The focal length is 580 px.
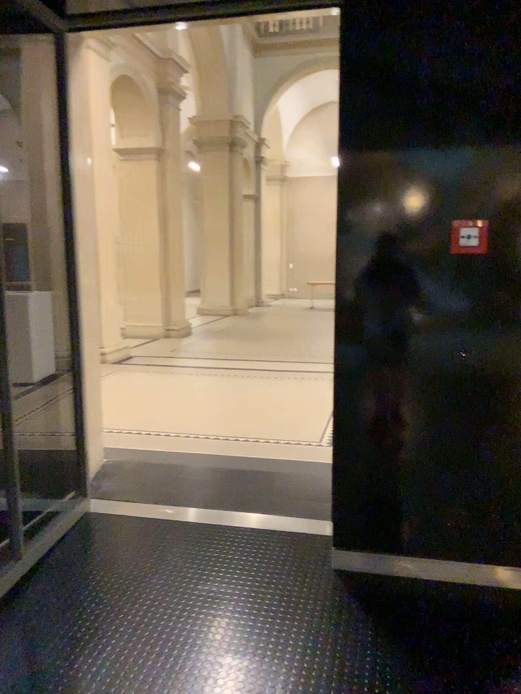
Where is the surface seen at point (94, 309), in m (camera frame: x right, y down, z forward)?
(-1.07, -0.23, 3.71)

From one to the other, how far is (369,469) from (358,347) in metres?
0.54

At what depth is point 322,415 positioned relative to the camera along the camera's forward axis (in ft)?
15.7

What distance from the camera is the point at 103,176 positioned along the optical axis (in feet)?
12.2

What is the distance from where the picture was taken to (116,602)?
7.81ft

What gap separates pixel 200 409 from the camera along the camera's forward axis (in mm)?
4852

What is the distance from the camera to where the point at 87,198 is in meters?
3.56

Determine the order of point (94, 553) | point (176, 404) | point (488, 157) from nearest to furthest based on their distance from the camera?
point (488, 157)
point (94, 553)
point (176, 404)

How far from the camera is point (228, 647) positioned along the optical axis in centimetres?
209

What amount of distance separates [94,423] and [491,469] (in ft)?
7.99

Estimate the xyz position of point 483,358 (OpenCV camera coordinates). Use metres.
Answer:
(0.89, 0.05, 2.32)

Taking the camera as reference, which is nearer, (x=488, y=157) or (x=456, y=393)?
(x=488, y=157)

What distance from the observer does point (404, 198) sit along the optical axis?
7.56ft

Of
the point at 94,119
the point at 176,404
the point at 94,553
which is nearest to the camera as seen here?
the point at 94,553

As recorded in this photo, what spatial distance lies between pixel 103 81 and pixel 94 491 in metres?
2.52

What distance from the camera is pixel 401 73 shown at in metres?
2.24

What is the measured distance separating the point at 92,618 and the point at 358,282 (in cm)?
172

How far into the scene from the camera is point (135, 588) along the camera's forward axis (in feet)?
8.08

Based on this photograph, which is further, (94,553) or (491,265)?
(94,553)

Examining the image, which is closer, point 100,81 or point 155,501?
point 155,501

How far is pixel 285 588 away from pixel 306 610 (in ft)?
0.53

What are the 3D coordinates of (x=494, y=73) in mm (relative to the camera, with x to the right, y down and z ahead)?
(875, -1025, 2174)

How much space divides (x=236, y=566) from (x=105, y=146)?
2.67 m
